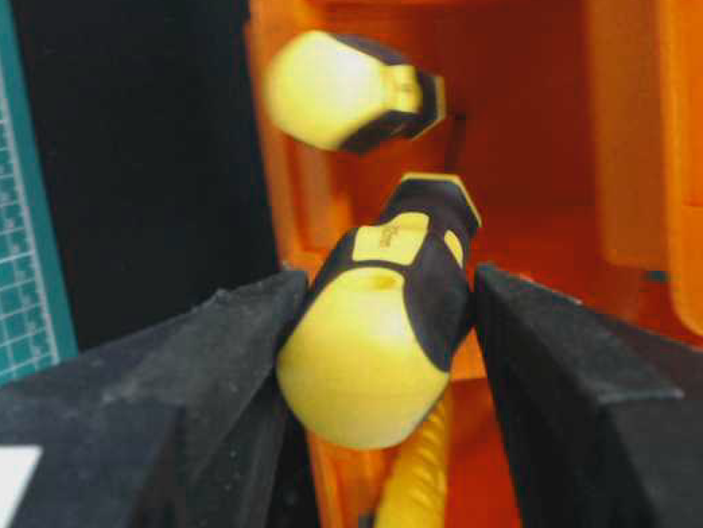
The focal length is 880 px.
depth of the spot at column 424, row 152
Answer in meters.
0.356 meters
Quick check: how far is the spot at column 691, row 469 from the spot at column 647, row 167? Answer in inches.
5.1 inches
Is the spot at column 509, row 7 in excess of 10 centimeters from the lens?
yes
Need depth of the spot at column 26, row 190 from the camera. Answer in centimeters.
32.5 centimeters
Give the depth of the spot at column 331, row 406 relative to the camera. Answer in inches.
5.1 inches
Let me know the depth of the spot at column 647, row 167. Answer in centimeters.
19.0 centimeters
